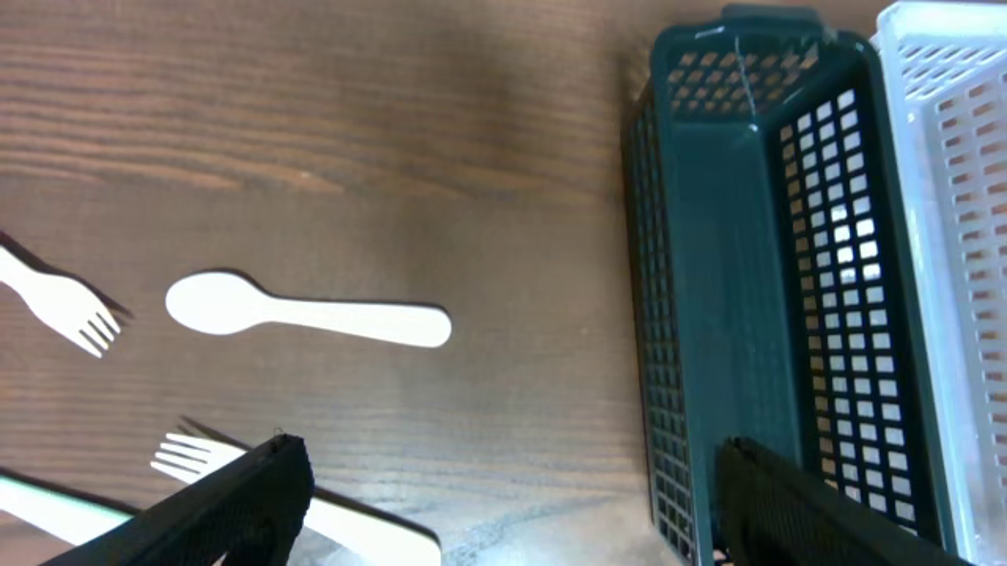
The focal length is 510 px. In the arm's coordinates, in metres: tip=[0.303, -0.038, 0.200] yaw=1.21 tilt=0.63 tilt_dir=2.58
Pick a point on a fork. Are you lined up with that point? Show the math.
Fork: pixel (68, 307)
Spot straight below the gripper: (452, 395)
Gap right in the image ~ -0.212 m
Gap up in the image ~ 0.046 m
Image right, in the arm's axes = (cos(yaw), sin(yaw)) = (cos(1.21), sin(1.21)) = (0.353, 0.936)
Image up, in the arm's axes = (-sin(yaw), cos(yaw)) = (-0.936, 0.353)
Move = gap right * image right + gap up * image up = -0.212 * (0.353, 0.936) + 0.046 * (-0.936, 0.353) = (-0.118, -0.182) m
Goal = tip + move = (0.303, -0.038) + (-0.118, -0.182) = (0.185, -0.220) m
Length of the move = sqrt((-0.118)**2 + (-0.182)**2) = 0.217 m
Lined up (within 0.02 m)? 0.217 >= 0.02, so no
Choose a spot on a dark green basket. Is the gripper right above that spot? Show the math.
Dark green basket: pixel (781, 332)
Spot straight below the gripper: (452, 395)
Gap right in the image ~ 0.211 m
Gap up in the image ~ 0.040 m
Image right, in the arm's axes = (cos(yaw), sin(yaw)) = (cos(1.21), sin(1.21)) = (0.353, 0.936)
Image up, in the arm's axes = (-sin(yaw), cos(yaw)) = (-0.936, 0.353)
Move = gap right * image right + gap up * image up = 0.211 * (0.353, 0.936) + 0.040 * (-0.936, 0.353) = (0.037, 0.212) m
Goal = tip + move = (0.303, -0.038) + (0.037, 0.212) = (0.340, 0.174) m
Length of the move = sqrt(0.037**2 + 0.212**2) = 0.215 m
Lined up (within 0.02 m)? 0.215 >= 0.02, so no
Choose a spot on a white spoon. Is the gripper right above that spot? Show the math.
White spoon: pixel (214, 301)
Spot straight below the gripper: (452, 395)
Gap right in the image ~ -0.136 m
Gap up in the image ~ 0.052 m
Image right, in the arm's axes = (cos(yaw), sin(yaw)) = (cos(1.21), sin(1.21)) = (0.353, 0.936)
Image up, in the arm's axes = (-sin(yaw), cos(yaw)) = (-0.936, 0.353)
Move = gap right * image right + gap up * image up = -0.136 * (0.353, 0.936) + 0.052 * (-0.936, 0.353) = (-0.097, -0.109) m
Goal = tip + move = (0.303, -0.038) + (-0.097, -0.109) = (0.206, -0.147) m
Length of the move = sqrt((-0.097)**2 + (-0.109)**2) = 0.146 m
Lined up (within 0.02 m)? 0.146 >= 0.02, so no
